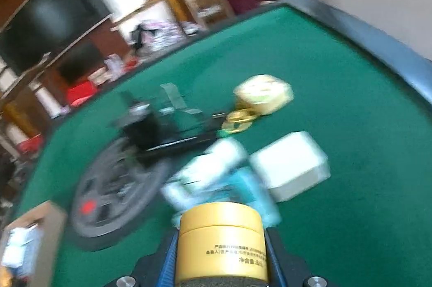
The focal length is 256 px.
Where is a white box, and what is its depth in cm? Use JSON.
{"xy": [290, 165], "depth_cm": 20.3}
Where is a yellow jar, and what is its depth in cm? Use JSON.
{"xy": [221, 249], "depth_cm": 9.4}
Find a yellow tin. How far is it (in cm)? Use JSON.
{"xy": [263, 94], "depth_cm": 28.8}
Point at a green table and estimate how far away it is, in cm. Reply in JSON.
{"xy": [377, 231], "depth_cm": 16.0}
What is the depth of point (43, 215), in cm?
34.6
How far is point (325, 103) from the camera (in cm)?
26.1
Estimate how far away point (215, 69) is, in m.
0.43
